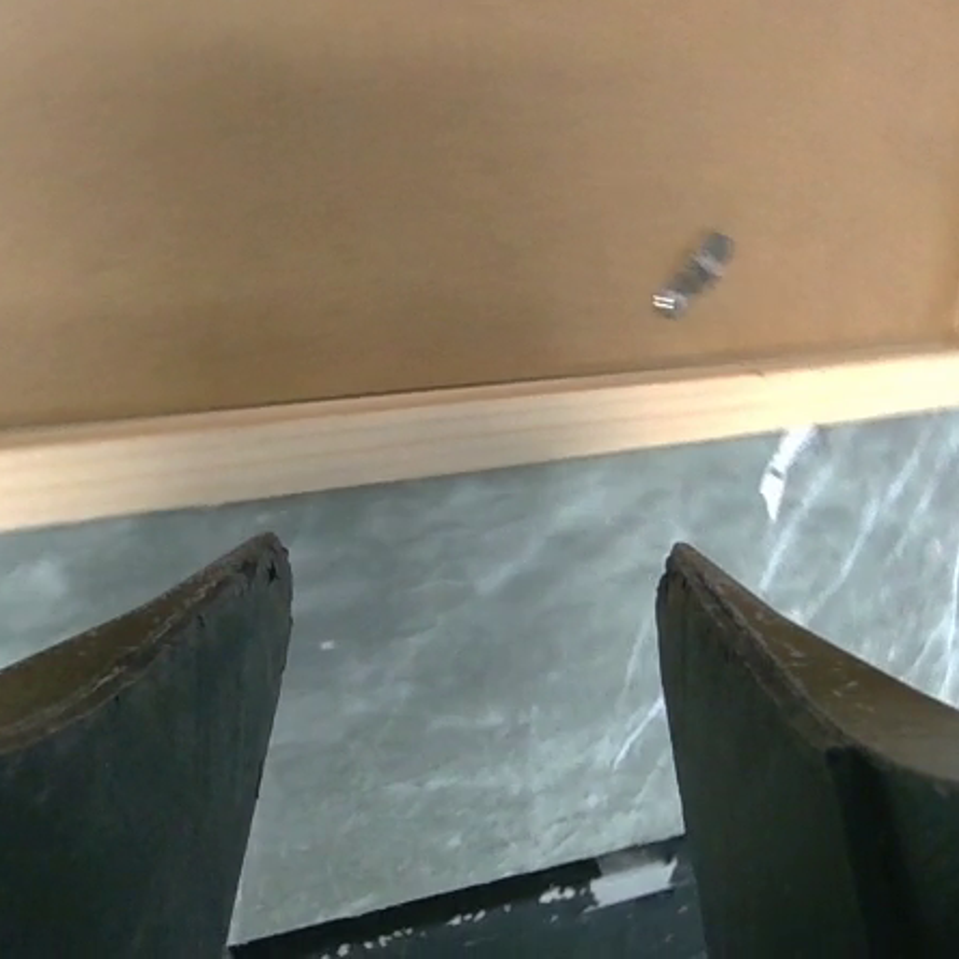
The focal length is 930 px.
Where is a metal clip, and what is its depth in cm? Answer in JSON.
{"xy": [701, 270], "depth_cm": 21.1}
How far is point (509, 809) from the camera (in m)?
0.252
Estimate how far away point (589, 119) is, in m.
0.189
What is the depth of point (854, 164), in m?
0.220
